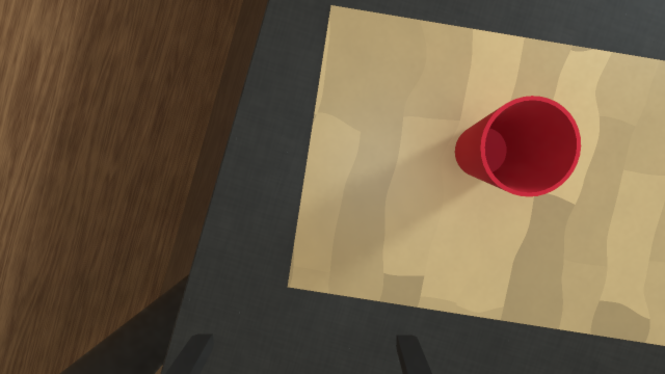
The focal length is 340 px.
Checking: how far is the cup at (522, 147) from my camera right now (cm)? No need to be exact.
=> 29 cm
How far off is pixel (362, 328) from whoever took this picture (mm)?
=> 323 mm
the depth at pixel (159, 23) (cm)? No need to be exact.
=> 62 cm
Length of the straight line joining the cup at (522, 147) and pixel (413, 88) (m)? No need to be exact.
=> 0.11 m
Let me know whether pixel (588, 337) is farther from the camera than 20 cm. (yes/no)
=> yes
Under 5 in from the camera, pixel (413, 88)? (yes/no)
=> no
